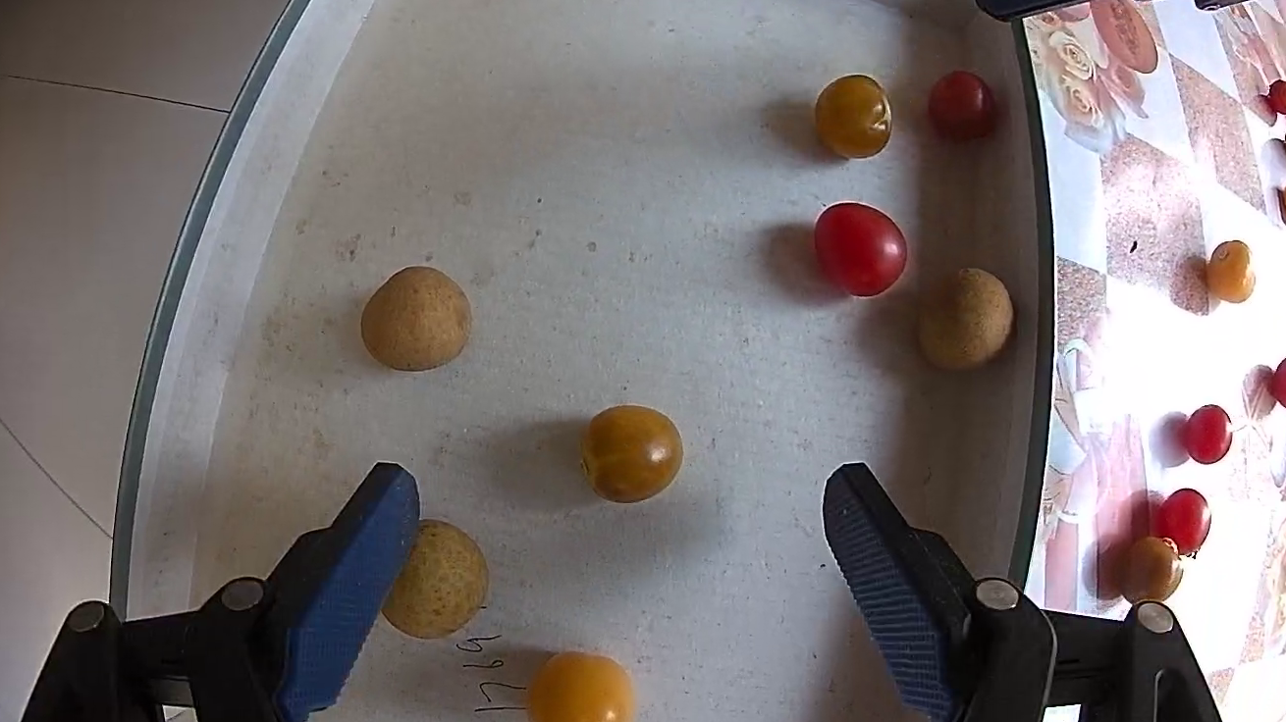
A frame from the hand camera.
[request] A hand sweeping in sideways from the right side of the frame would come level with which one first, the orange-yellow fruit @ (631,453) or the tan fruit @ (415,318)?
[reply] The orange-yellow fruit.
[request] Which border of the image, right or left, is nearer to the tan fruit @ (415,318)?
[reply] Left.
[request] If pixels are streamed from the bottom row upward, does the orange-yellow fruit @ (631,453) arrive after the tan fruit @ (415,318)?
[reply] No.
